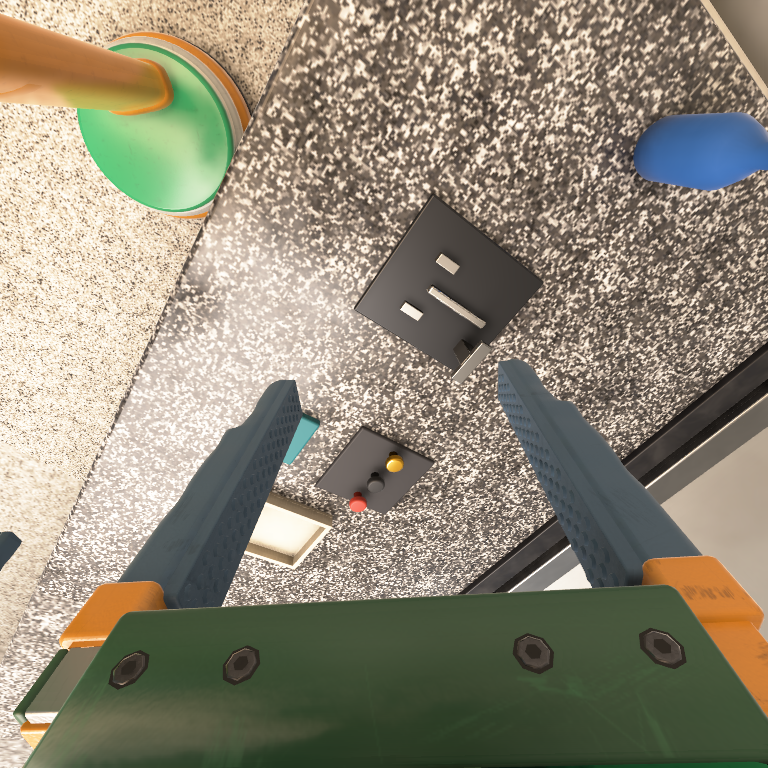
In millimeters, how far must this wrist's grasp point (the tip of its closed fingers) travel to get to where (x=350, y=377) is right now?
401

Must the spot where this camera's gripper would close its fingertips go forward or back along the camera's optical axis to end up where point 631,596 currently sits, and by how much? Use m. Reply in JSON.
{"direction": "back", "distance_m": 0.112}

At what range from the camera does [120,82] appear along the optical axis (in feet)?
2.419

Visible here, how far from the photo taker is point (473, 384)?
0.590m

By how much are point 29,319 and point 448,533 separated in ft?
5.098

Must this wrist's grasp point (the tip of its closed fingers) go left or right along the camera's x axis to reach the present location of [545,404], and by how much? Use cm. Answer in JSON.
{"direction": "right", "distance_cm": 4.4}

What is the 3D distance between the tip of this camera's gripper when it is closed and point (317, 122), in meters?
0.362

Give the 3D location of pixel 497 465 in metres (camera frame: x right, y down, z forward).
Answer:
(0.187, 0.135, 0.679)

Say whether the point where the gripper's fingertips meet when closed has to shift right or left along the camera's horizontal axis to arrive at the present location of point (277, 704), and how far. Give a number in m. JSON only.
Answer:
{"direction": "left", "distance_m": 0.018}

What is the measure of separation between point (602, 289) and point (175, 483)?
67.3cm

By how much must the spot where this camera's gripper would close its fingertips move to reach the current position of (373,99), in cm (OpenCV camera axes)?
(-1.6, -28.0, 23.4)

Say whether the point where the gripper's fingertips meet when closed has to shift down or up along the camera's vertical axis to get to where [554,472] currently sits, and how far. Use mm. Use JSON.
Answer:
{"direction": "down", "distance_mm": 20}

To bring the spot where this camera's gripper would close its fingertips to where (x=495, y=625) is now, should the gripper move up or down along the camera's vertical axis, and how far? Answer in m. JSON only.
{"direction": "down", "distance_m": 0.030}

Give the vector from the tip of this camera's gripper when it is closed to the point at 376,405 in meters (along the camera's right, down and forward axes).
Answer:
(-0.016, 0.029, 0.426)

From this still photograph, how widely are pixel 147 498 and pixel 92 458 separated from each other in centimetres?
138.3

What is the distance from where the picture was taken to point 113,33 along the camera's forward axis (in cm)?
104.1

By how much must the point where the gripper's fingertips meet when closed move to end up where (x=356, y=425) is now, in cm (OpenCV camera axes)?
(-4.6, 6.0, 44.1)

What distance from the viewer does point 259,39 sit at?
1.072 metres

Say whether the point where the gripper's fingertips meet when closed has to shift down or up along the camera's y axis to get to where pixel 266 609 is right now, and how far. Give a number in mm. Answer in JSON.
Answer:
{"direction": "down", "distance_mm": 31}

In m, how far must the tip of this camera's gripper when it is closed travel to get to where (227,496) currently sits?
0.084
